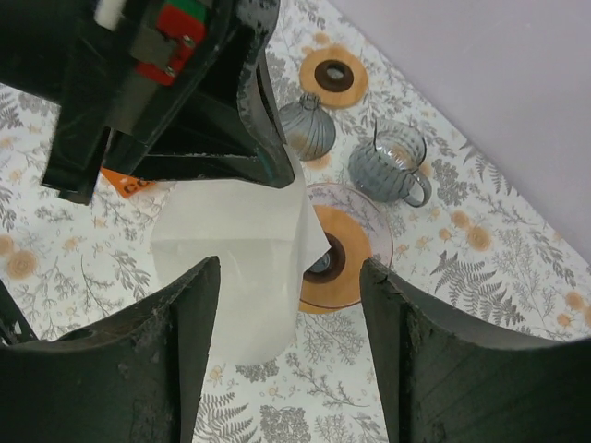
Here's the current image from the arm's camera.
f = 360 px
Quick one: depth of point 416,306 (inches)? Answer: About 4 in from the camera.
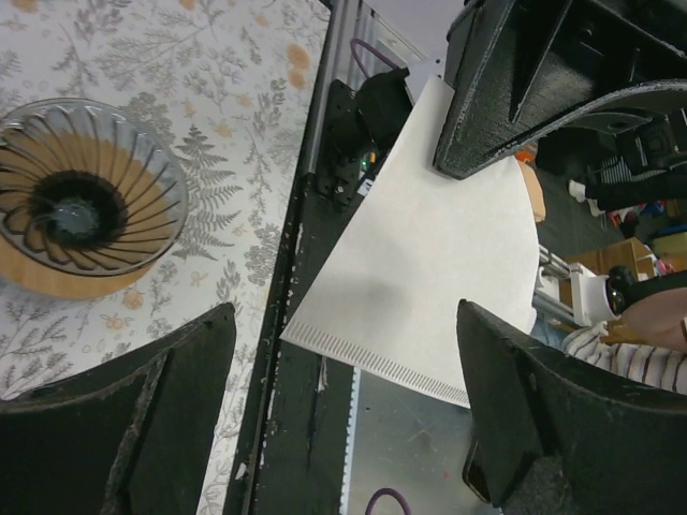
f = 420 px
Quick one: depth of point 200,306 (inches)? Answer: About 17 in from the camera.
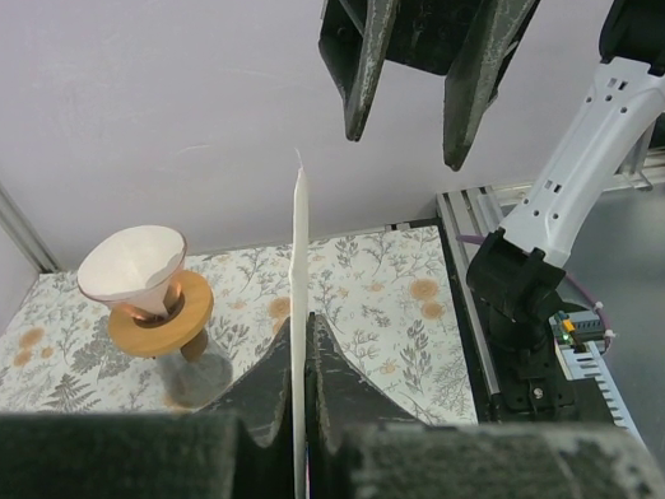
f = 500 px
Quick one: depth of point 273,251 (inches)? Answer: About 32 in from the camera.
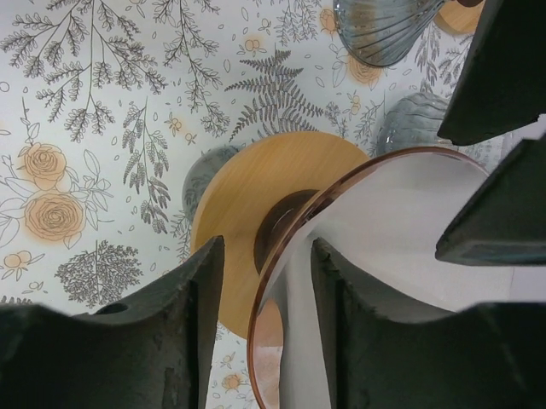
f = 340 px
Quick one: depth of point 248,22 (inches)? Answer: About 11 in from the camera.
